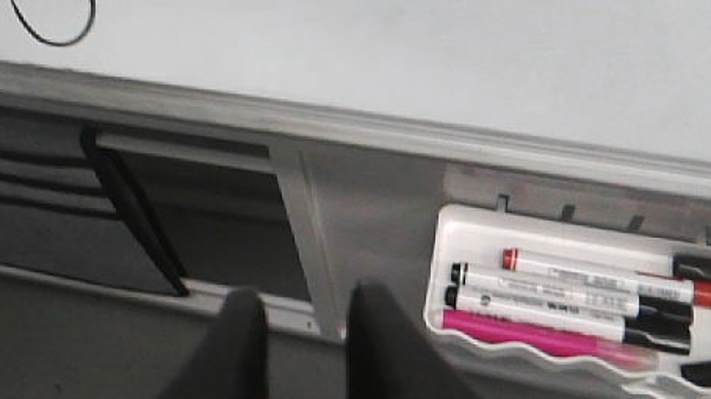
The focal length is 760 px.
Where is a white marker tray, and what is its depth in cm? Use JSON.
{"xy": [472, 233], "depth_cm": 50.3}
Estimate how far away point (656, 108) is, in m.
0.346
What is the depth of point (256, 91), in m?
0.396
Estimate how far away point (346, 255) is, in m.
0.605
